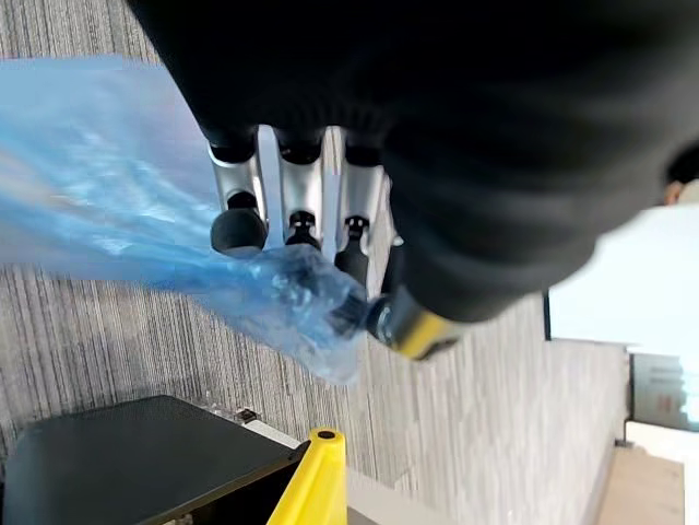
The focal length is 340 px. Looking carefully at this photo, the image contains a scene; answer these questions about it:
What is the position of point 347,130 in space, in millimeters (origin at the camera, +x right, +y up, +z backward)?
(-3, 44, -99)

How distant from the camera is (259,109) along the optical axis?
0.090 metres

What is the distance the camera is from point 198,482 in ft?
0.913

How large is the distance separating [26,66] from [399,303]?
629 millimetres

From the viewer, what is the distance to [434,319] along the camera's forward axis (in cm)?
8.7

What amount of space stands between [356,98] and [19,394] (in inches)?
23.67

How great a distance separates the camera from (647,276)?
187.2cm

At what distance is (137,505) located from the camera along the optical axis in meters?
0.261

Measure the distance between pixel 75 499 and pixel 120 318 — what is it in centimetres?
29.3

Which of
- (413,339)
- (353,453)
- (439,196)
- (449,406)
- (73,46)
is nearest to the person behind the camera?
(439,196)

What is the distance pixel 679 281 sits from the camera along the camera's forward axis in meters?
1.778

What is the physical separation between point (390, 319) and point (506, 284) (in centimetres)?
4.0

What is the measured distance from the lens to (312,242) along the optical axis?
0.152 m

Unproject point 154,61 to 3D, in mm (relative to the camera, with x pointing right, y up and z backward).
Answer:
(-316, 344, -533)

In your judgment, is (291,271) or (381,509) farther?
(381,509)

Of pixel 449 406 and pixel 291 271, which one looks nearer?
pixel 291 271

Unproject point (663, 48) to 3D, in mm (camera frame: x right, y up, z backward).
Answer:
(34, 26, -37)

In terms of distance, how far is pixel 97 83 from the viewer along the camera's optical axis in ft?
1.608

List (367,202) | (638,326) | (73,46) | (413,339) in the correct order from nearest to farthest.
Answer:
(413,339)
(367,202)
(73,46)
(638,326)

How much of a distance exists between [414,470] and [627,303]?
5.591 ft

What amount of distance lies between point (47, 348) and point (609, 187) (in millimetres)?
618

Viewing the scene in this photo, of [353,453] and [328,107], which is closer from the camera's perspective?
[328,107]

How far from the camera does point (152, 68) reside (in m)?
0.529
